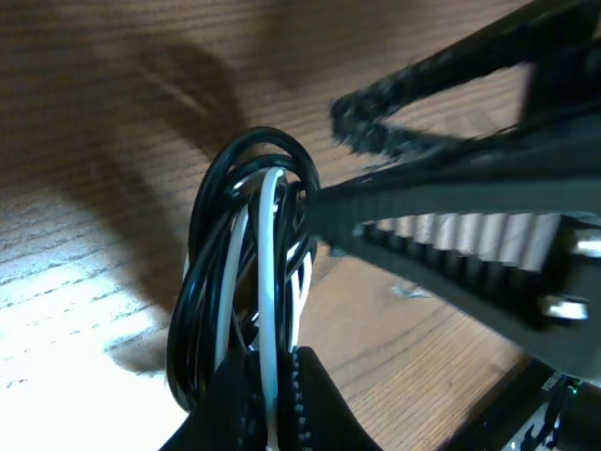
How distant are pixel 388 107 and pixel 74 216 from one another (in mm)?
111

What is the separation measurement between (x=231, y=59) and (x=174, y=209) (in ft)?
0.19

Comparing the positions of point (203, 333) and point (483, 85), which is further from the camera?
point (483, 85)

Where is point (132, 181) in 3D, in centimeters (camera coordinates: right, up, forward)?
(-5.7, 1.5, 13.3)

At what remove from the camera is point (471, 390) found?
12.71 inches

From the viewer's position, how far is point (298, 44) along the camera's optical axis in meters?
0.16

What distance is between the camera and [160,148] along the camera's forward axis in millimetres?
137

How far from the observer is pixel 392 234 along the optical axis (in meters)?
0.09

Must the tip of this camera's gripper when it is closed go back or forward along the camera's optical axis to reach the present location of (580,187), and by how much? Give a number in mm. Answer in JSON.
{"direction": "back", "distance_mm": 29}

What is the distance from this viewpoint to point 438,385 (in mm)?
290

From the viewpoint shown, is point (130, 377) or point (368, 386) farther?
point (368, 386)

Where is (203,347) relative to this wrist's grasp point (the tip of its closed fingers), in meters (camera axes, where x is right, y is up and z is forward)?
(-0.018, 0.002, 0.011)

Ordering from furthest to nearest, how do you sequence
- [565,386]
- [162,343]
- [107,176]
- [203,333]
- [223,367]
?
[565,386], [162,343], [107,176], [203,333], [223,367]

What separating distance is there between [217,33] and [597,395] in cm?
39.1

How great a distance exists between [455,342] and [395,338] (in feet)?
0.23

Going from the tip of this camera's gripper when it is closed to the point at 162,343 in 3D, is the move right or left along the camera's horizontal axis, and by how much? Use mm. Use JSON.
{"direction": "left", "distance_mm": 46}

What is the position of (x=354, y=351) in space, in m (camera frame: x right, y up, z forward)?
(0.029, -0.069, 0.225)

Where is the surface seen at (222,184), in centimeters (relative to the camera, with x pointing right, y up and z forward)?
(-2.3, 1.2, 11.5)

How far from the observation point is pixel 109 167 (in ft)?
0.42

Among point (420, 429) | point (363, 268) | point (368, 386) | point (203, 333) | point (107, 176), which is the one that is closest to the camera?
point (203, 333)

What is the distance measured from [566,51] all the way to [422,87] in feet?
0.13

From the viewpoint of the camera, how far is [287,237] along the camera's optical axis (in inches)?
4.57

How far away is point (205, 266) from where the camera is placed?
105 millimetres

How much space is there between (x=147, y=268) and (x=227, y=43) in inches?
3.37

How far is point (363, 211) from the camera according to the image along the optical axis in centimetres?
9.1

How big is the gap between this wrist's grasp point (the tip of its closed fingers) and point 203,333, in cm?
2.1

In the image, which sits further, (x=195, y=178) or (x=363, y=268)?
(x=363, y=268)
